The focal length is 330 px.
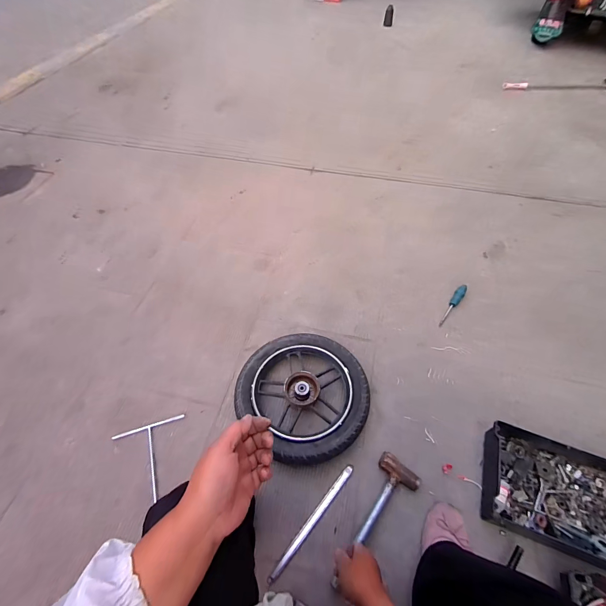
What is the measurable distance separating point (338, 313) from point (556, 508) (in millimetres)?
706

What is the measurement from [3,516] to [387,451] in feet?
2.889

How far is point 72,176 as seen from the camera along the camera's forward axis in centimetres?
150.4

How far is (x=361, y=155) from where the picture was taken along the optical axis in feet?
5.379

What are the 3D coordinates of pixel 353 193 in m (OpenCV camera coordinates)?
(0.219, -0.479, 1.444)

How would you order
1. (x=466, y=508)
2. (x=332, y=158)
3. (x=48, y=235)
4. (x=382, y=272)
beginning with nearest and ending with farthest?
(x=466, y=508) < (x=382, y=272) < (x=48, y=235) < (x=332, y=158)

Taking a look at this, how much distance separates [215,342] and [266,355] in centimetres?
18.5

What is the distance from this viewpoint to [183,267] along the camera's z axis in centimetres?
116.7

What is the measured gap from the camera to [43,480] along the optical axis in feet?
2.535

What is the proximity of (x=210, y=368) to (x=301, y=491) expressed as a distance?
408mm

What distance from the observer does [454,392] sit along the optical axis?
0.917 metres

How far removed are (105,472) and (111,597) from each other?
23.81 inches

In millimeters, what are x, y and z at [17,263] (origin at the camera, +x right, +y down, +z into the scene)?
(-1037, -142, 1202)

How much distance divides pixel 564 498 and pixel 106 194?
1.827 metres

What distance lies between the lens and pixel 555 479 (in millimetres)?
767

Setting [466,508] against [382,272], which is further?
[382,272]

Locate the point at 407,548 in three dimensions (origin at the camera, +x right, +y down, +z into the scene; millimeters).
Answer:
(224, 528, 713)

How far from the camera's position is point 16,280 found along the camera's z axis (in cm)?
113.4

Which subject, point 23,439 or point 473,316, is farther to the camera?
point 473,316

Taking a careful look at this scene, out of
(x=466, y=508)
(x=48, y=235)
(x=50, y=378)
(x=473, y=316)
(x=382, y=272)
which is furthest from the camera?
(x=48, y=235)

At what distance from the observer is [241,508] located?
34.9 centimetres

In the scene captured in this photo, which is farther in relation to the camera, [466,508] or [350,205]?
[350,205]

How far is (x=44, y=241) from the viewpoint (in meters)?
1.293
